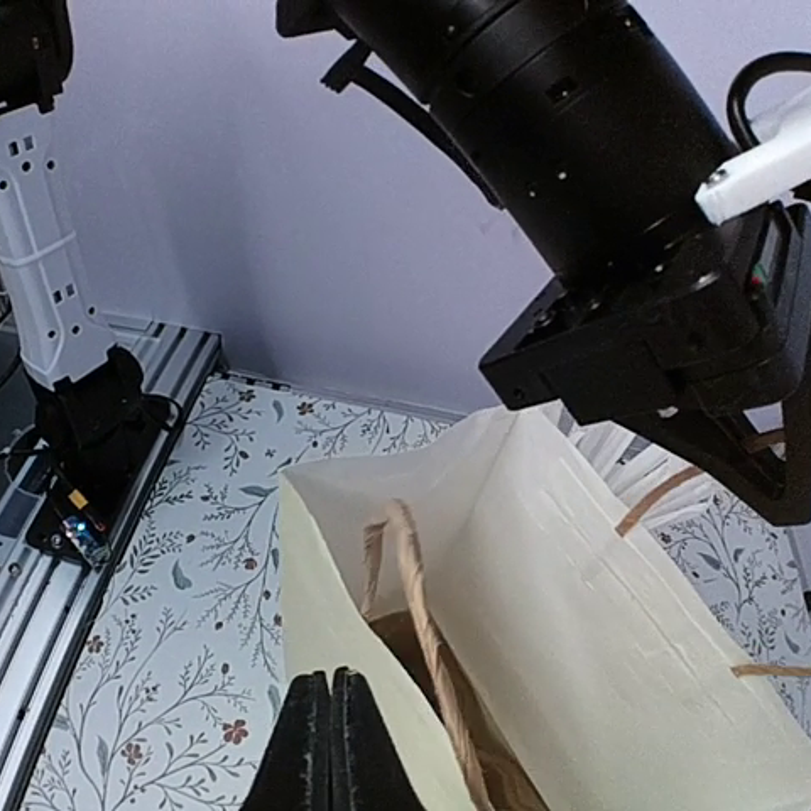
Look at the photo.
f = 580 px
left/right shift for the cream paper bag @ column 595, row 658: 13 cm right
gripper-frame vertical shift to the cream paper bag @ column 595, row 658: 12 cm down
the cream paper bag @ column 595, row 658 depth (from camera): 23 cm
